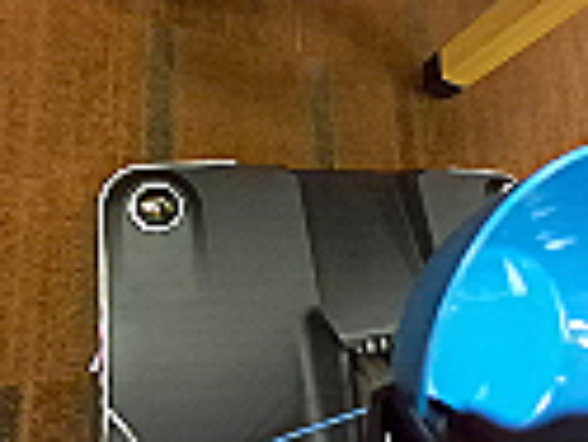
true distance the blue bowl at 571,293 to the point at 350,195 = 436 millimeters.
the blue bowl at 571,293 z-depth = 182 millimeters.
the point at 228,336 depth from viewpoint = 453 millimeters.
